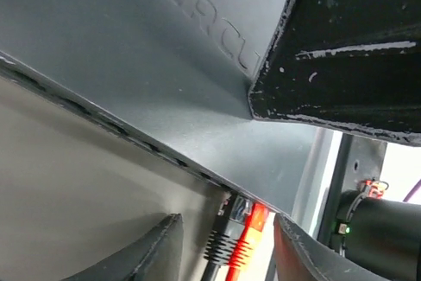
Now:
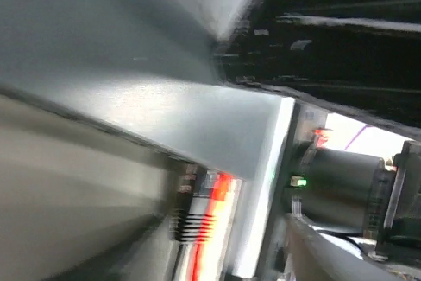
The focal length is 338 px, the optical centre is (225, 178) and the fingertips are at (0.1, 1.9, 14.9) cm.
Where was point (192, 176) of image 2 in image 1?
[227, 201]
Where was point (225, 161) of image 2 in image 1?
[260, 189]
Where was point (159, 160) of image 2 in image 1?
[199, 186]
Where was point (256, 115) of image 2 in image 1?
[293, 153]
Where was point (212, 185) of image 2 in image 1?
[248, 213]
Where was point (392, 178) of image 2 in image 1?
out of view
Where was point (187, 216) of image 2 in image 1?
[221, 237]
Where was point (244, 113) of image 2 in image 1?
[280, 150]
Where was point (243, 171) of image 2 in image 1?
[279, 203]
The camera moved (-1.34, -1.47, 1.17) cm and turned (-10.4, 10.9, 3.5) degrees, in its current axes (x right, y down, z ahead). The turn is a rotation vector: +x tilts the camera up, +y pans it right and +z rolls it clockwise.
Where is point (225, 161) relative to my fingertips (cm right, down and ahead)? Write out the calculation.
In image 1: (260, 189)
Lens distortion: small
Corrected for the turn = (260, 189) rotated by (10.4, -10.9, -3.5) degrees = (194, 127)
Parallax in y = 127 - 161 = -34 px
Pixels from centre = 127 - 178 = -51 px
Depth = (focal length · move down - pixels from centre · move ahead) / parallax = (338 · (-1.47) - (-51) · 1.17) / (-34) = (-496.86 - (-59.67)) / (-34) = -437.19 / (-34) = 12.9 cm
Right of the camera = (x - centre x) · depth / focal length = (225 - 225) · 12.9 / 338 = 0.0 cm
Down from the camera = (y - centre y) · depth / focal length = (161 - 178) · 12.9 / 338 = -0.6 cm
Offset = (right, down, depth) - fingertips = (0.0, -0.6, 12.9) - (0.1, 1.9, 14.9) = (-0.1, -2.5, -2.0) cm
If I closed now, would that point be between the fingertips? no
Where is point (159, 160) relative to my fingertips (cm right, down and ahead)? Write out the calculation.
In image 1: (199, 186)
Lens distortion: small
Corrected for the turn = (199, 186) rotated by (10.4, -10.9, -3.5) degrees = (130, 127)
Parallax in y = 127 - 160 = -33 px
Pixels from centre = 127 - 178 = -51 px
Depth = (focal length · move down - pixels from centre · move ahead) / parallax = (338 · (-1.47) - (-51) · 1.17) / (-33) = (-496.86 - (-59.67)) / (-33) = -437.19 / (-33) = 13.2 cm
Right of the camera = (x - centre x) · depth / focal length = (159 - 225) · 13.2 / 338 = -2.6 cm
Down from the camera = (y - centre y) · depth / focal length = (160 - 178) · 13.2 / 338 = -0.7 cm
Offset = (right, down, depth) - fingertips = (-2.6, -0.7, 13.2) - (0.1, 1.9, 14.9) = (-2.7, -2.6, -1.7) cm
If I closed now, would that point be between the fingertips? no
